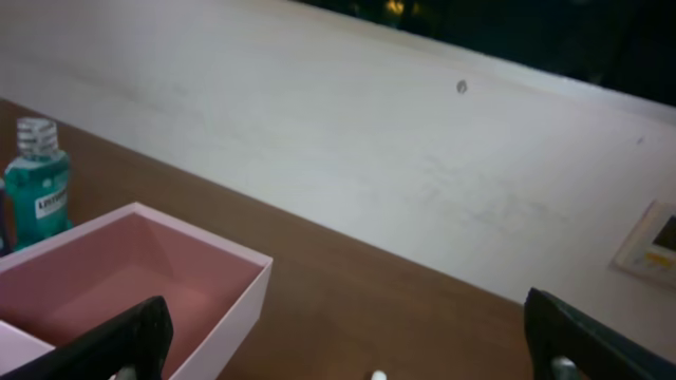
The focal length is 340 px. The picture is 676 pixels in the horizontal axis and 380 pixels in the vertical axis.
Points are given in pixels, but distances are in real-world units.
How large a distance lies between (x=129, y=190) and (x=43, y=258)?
12.74 inches

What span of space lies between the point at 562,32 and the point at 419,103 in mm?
228

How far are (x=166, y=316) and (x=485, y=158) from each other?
573 millimetres

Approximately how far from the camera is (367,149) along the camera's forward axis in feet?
2.079

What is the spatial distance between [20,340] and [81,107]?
0.716 meters

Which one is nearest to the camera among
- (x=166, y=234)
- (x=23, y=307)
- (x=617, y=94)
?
(x=23, y=307)

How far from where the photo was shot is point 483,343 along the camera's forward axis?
508 millimetres

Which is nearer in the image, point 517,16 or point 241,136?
point 517,16

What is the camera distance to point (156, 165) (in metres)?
0.746

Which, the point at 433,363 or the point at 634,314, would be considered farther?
the point at 634,314

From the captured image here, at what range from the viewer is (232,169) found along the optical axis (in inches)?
28.74

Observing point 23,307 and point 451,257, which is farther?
point 451,257

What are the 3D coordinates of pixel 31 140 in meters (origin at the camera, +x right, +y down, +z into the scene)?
(-0.320, -0.050, 0.357)

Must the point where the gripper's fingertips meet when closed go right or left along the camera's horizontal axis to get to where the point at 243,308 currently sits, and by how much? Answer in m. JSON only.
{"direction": "left", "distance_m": 0.093}

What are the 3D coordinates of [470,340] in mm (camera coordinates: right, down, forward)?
(202, 226, 508)

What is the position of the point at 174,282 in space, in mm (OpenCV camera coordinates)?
(-206, 121, 439)

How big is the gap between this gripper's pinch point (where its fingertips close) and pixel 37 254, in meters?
0.349

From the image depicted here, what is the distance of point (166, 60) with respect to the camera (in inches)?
27.57

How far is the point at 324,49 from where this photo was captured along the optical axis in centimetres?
60.4

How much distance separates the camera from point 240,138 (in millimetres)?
706

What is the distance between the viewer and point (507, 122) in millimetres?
549

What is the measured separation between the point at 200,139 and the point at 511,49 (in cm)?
61.0

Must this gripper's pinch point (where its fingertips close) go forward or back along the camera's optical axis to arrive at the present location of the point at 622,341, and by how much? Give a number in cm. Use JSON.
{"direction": "back", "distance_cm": 2.8}

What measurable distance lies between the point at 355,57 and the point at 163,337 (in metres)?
0.575

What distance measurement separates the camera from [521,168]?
22.14 inches

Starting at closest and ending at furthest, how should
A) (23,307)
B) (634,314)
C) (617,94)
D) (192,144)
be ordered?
(23,307) < (617,94) < (634,314) < (192,144)

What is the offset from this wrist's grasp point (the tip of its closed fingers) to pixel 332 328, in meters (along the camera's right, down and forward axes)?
(-0.003, 0.150, 0.357)
